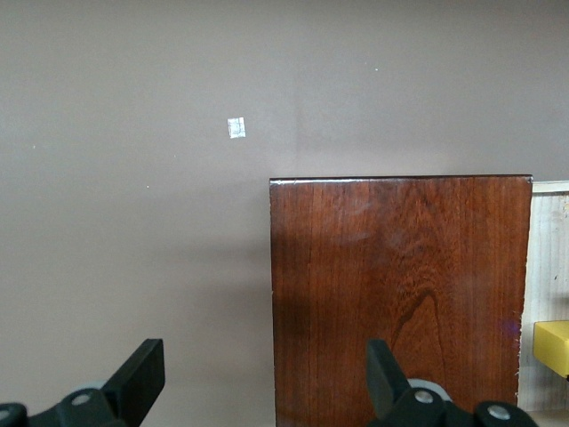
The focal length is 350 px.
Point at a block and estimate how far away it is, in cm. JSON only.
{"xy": [553, 347], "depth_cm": 41.7}
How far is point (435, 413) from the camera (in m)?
0.096
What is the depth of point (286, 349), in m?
0.349
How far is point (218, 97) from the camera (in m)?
0.515
